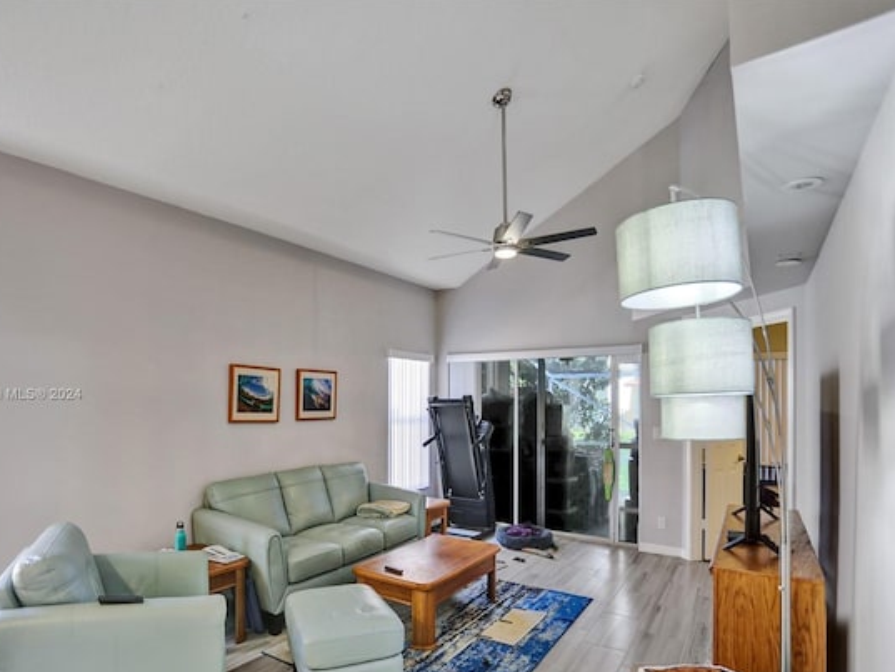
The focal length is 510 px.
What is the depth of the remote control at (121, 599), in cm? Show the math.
Opposite edges: (98, 600), (143, 599)
Actual size across the view ~ 19.4 cm
Apparent size = sqrt((143 - 98)**2 + (600 - 599)**2) = 45 px
Distance = focal length * actual size / apparent size = 510 * 19.4 / 45 = 219.9 cm
